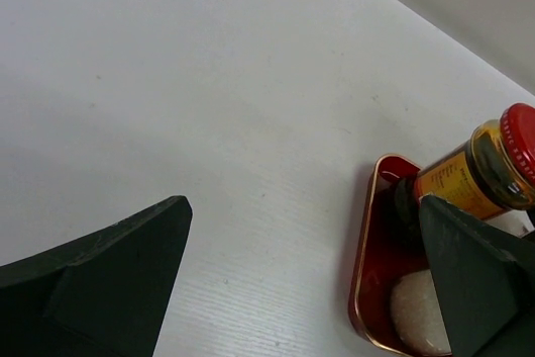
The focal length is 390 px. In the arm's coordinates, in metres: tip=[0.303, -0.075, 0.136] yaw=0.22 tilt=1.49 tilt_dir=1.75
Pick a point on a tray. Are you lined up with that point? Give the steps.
Tray: pixel (385, 261)
Where the gripper would land if it went straight down: (202, 289)
Offset right in the image: about 0.142 m
Offset up in the image: about 0.042 m
Image right, in the arm's axes = (cos(yaw), sin(yaw)) = (cos(0.22), sin(0.22)) = (0.976, 0.218)
Image up, in the arm's axes = (-sin(yaw), cos(yaw)) = (-0.218, 0.976)
Move = offset right * image right + offset up * image up = 0.142 * (0.976, 0.218) + 0.042 * (-0.218, 0.976) = (0.129, 0.072) m
Target = tip + move = (0.303, -0.075) + (0.129, 0.072) = (0.432, -0.003) m
Distance to move = sqrt(0.129^2 + 0.072^2) = 0.148 m
Lined up (within 0.02 m)? 0.148 >= 0.02, so no
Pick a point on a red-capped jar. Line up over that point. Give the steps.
Red-capped jar: pixel (517, 163)
Where the gripper would land if it went straight down: (202, 289)
Offset right in the image: about 0.142 m
Offset up in the image: about 0.063 m
Image right, in the arm's axes = (cos(yaw), sin(yaw)) = (cos(0.22), sin(0.22)) = (0.976, 0.218)
Image up, in the arm's axes = (-sin(yaw), cos(yaw)) = (-0.218, 0.976)
Move = offset right * image right + offset up * image up = 0.142 * (0.976, 0.218) + 0.063 * (-0.218, 0.976) = (0.125, 0.092) m
Target = tip + move = (0.303, -0.075) + (0.125, 0.092) = (0.428, 0.017) m
Distance to move = sqrt(0.125^2 + 0.092^2) = 0.155 m
Lined up before moving (within 0.02 m)? 0.155 >= 0.02, so no
